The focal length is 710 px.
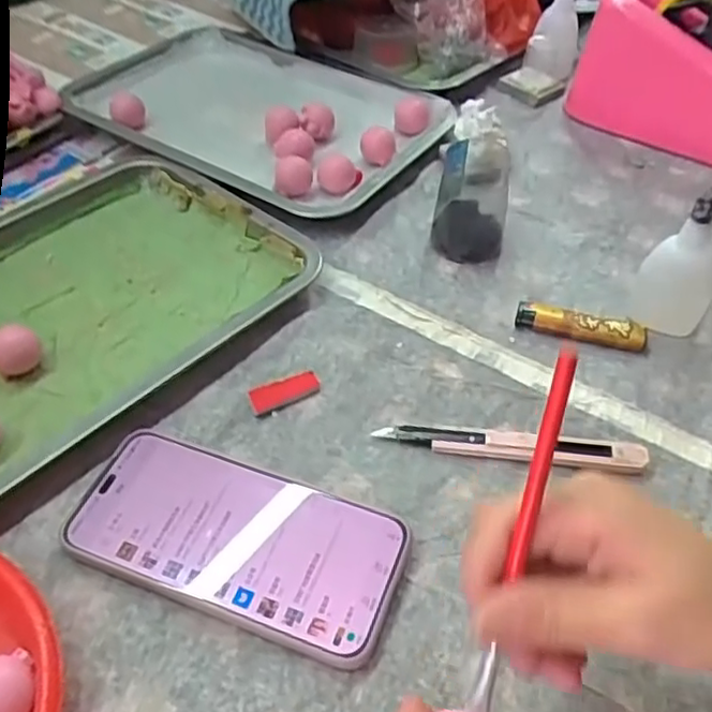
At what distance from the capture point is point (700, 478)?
37.8 cm

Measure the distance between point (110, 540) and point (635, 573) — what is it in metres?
0.24

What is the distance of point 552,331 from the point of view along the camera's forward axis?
45.2 cm

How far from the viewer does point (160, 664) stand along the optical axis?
31.2 cm

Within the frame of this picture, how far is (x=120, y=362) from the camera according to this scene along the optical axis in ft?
1.44

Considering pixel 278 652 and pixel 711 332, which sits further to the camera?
pixel 711 332

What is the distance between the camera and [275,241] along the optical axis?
1.646 feet

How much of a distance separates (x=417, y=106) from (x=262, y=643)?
46.7 centimetres

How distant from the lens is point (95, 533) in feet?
1.13

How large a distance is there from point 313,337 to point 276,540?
14.8 centimetres

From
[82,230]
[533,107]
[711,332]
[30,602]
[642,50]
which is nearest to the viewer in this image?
[30,602]

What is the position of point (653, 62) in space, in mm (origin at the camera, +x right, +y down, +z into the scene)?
(255, -251, 604)

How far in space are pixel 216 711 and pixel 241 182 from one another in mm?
373

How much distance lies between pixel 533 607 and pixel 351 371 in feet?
0.76

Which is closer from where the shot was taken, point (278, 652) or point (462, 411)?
point (278, 652)

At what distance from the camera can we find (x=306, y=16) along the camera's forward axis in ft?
2.31

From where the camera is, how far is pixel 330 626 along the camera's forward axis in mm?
314

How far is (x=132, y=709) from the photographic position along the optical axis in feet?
0.98

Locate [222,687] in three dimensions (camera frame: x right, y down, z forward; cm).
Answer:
(-5.8, 14.3, 30.5)

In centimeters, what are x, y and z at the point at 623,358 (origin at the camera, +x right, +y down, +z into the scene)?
(16.7, 0.2, 44.0)

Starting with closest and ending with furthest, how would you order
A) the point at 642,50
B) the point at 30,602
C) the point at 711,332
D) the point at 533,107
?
the point at 30,602 < the point at 711,332 < the point at 642,50 < the point at 533,107

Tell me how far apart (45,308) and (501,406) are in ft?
0.99

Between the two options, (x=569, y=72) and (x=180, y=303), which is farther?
(x=569, y=72)
